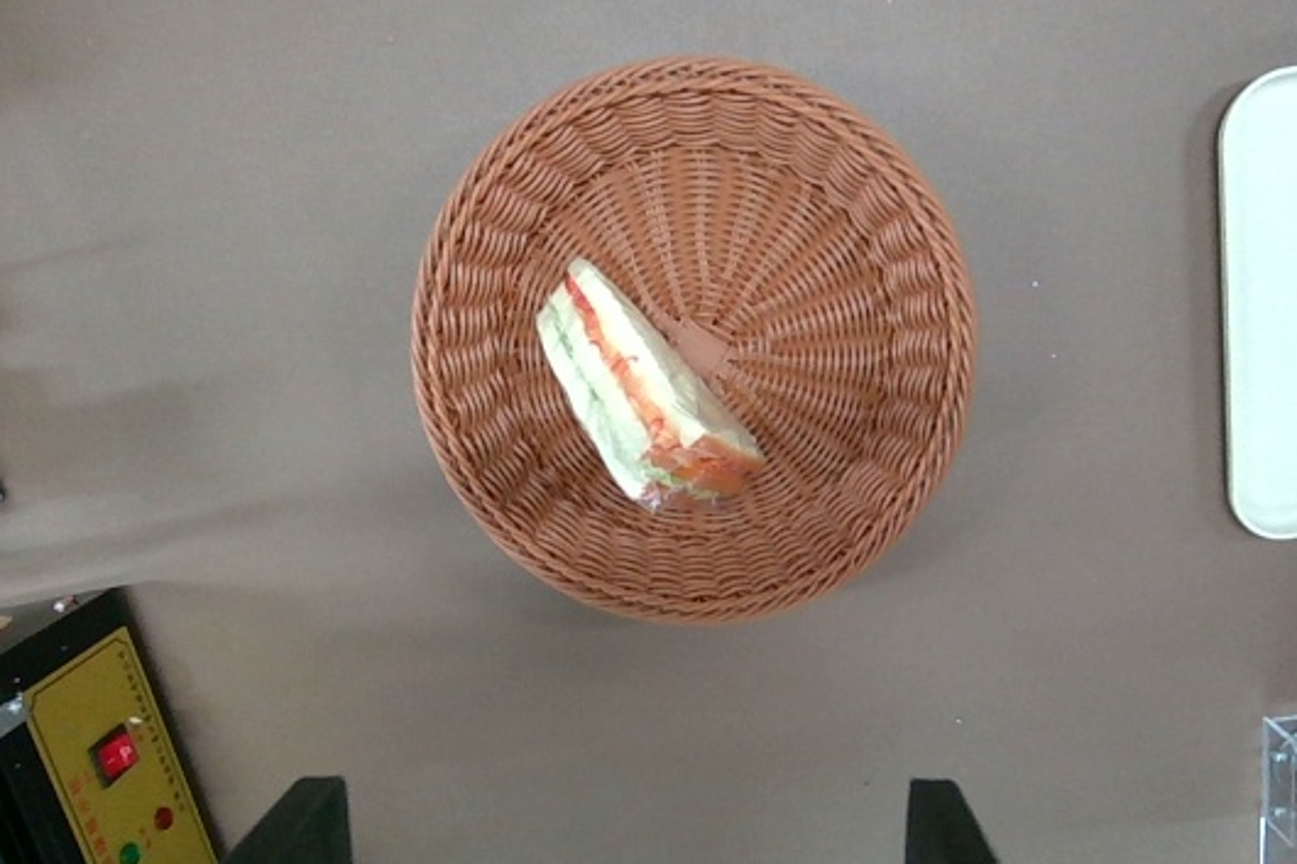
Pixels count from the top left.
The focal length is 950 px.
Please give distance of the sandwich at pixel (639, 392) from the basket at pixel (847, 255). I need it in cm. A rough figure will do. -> Approximately 15 cm.
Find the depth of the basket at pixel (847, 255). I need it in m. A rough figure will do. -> Depth: 0.52 m.
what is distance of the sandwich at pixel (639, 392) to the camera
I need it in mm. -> It's about 443 mm away.
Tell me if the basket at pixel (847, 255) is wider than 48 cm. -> No.
